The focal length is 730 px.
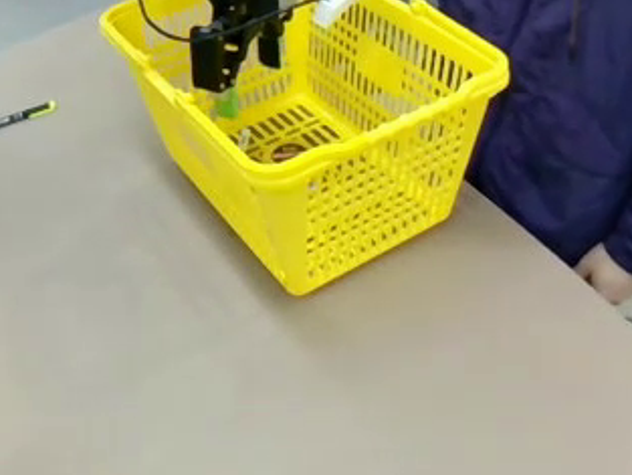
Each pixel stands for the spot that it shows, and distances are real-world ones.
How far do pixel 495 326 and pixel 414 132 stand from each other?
0.644 ft

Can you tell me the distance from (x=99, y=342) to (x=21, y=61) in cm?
59.9

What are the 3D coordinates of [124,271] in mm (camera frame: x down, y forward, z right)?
(33, 722, -193)

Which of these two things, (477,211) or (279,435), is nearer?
(279,435)

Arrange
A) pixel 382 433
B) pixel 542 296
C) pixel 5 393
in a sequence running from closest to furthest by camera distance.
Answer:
pixel 382 433 < pixel 5 393 < pixel 542 296

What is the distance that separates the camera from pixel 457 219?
2.443 ft

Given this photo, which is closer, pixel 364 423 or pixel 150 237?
pixel 364 423

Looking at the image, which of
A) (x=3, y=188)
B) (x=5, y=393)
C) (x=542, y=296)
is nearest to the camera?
(x=5, y=393)

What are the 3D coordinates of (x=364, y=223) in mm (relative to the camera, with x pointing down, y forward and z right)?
(-13, 637, 42)

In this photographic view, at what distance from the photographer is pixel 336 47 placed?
31.63 inches

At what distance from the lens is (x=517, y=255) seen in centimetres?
70.6

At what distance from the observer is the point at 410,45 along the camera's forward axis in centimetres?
69.8

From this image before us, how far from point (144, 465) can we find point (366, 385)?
19.9 cm

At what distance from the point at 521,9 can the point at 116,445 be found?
56.5 centimetres

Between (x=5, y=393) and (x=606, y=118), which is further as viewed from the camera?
(x=606, y=118)

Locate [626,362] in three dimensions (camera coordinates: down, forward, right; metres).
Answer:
(0.106, 0.612, 0.281)

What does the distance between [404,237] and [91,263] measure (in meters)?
0.320

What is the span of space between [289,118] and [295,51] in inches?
3.19

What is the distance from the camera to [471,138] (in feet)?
2.089

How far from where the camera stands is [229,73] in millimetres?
635

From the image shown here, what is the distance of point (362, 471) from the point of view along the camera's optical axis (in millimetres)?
558

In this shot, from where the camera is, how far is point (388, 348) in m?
0.638

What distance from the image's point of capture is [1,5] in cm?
318.4
